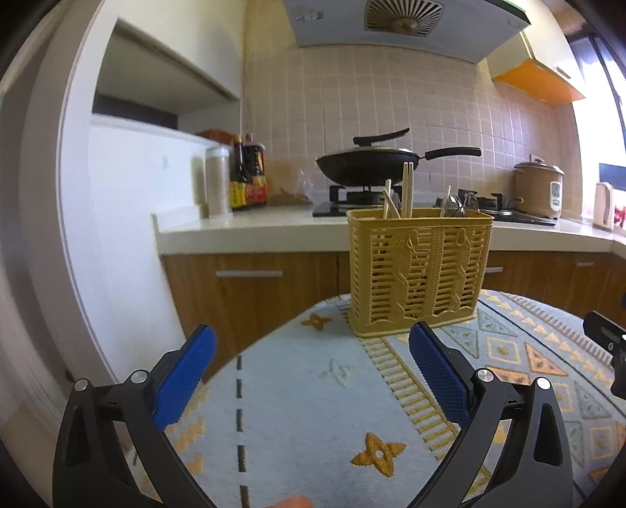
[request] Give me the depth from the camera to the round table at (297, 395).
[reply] 20.0 centimeters
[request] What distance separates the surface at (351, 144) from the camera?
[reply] 89.2 centimeters
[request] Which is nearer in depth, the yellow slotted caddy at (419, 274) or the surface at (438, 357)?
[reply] the surface at (438, 357)
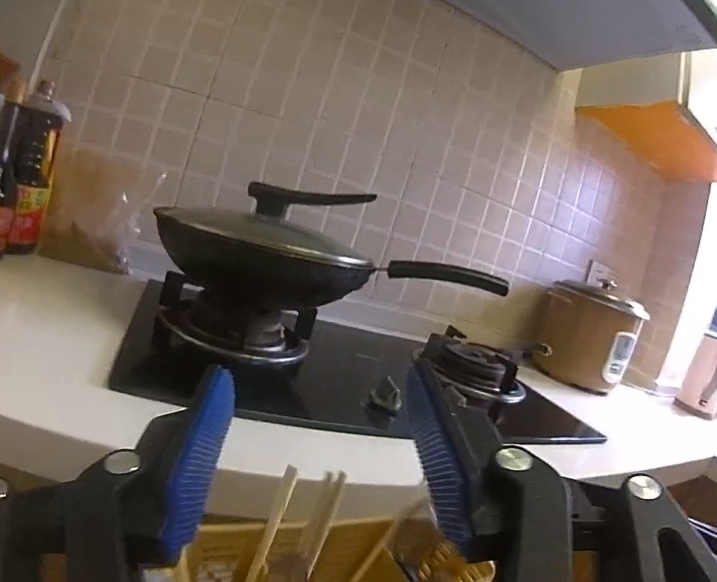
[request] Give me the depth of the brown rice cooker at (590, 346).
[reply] 95.9 centimeters
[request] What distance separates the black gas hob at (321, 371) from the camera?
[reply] 59.6 centimeters
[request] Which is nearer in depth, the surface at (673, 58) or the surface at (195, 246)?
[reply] the surface at (195, 246)
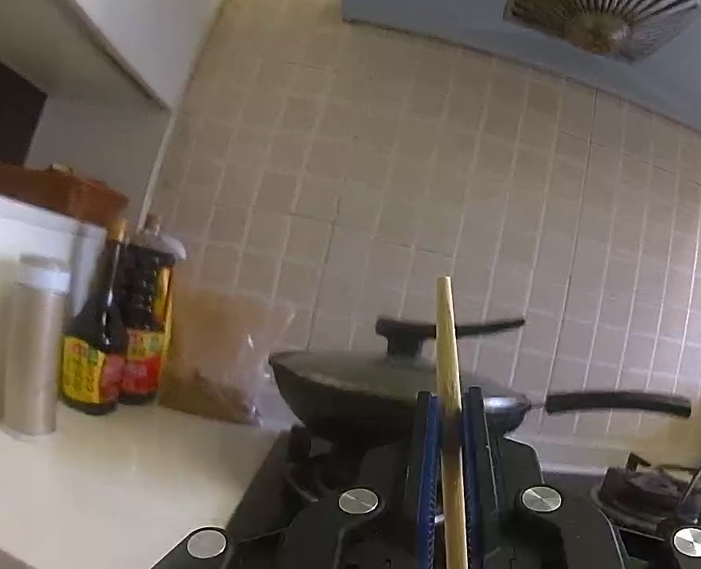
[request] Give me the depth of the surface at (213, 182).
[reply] 85.2 centimeters
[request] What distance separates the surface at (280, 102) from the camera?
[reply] 85.7 centimeters
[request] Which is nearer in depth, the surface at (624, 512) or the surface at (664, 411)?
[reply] the surface at (664, 411)
